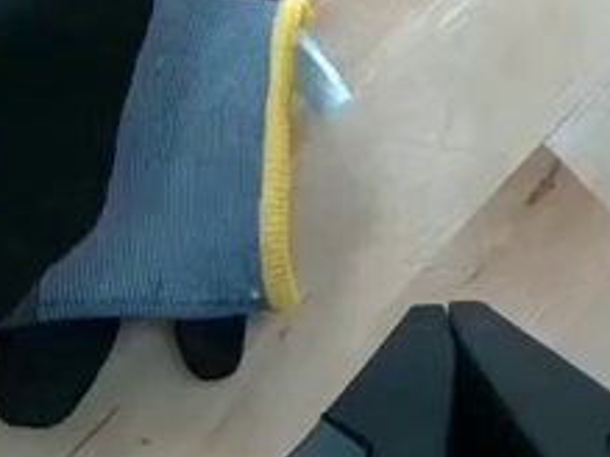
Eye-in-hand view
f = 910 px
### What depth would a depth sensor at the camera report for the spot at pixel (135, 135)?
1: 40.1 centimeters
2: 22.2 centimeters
2: 22.2 centimeters

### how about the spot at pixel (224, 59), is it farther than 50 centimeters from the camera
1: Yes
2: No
2: No

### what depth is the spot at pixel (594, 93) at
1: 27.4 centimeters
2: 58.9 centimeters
1: 27.4 centimeters

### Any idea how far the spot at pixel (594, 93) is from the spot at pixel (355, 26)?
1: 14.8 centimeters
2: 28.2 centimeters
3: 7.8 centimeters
3: 7.8 centimeters

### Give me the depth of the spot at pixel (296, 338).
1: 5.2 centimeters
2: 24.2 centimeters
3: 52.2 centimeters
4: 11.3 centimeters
2: 24.2 centimeters

